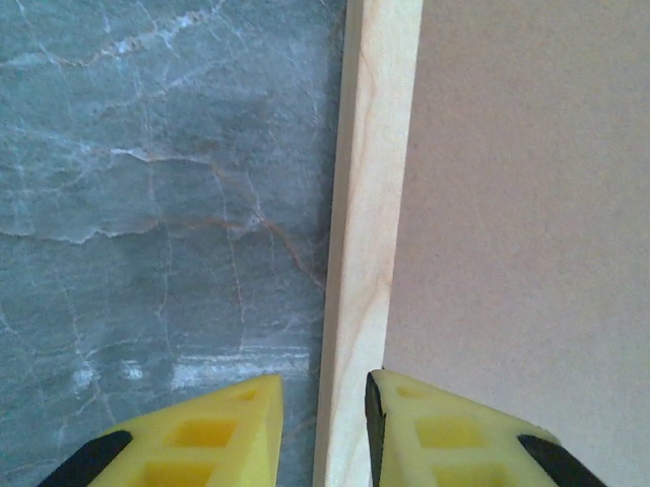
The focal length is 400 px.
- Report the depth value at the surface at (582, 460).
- ~163 mm
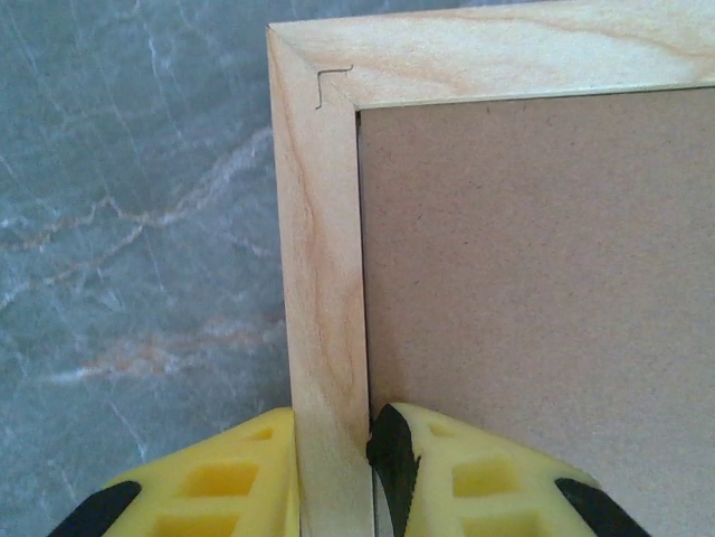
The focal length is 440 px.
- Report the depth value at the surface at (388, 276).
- ~94 mm
